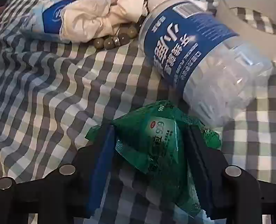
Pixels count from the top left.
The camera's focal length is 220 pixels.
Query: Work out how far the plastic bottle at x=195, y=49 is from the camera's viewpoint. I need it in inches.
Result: 4.8 in
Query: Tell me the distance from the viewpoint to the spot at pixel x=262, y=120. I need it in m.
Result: 0.145 m
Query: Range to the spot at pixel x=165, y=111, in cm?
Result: 12.3 cm
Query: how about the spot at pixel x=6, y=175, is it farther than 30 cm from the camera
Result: nope
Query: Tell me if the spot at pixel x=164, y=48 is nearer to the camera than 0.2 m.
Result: yep
